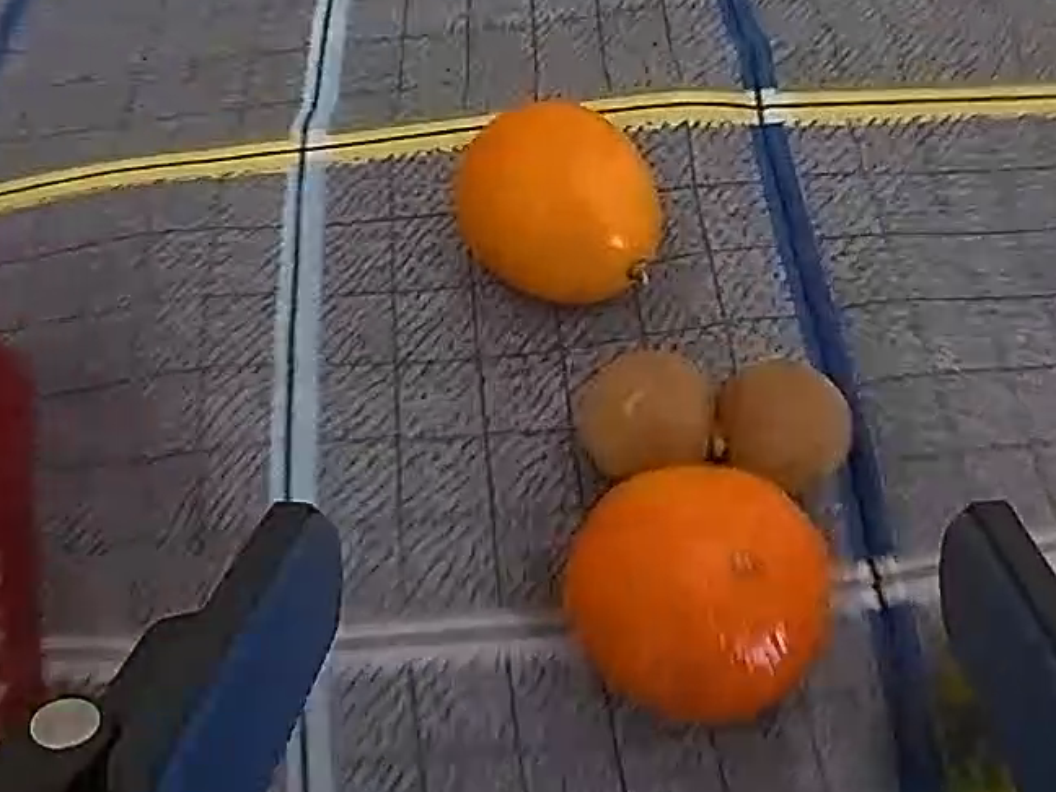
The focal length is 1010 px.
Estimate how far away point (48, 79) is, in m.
0.232
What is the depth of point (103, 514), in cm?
17.0
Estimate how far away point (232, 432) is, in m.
0.180
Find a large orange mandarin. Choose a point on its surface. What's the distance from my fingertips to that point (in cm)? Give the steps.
Where the fingertips would meet: pixel (642, 516), depth: about 13.1 cm
Large orange mandarin: pixel (701, 577), depth: about 13.7 cm
Ahead = object depth - fingertip depth = 13.7 - 13.1 = 0.6 cm
Right of the fingertips: about 0.8 cm
Down from the fingertips: about 1.1 cm
Straight-line distance = sqrt(ahead^2 + right^2 + down^2) = sqrt(0.6^2 + 0.8^2 + 1.1^2) = 1.5 cm
